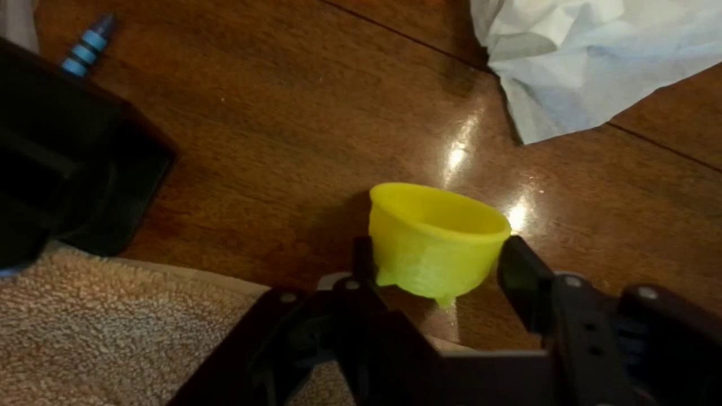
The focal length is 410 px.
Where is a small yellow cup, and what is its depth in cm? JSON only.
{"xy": [434, 247], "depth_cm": 14.1}
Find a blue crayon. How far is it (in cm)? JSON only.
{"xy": [86, 50], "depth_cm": 17.2}
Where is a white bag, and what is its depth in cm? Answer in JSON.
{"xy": [592, 67], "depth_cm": 21.0}
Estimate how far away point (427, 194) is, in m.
0.187
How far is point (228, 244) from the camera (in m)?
0.186
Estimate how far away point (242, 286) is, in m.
0.185
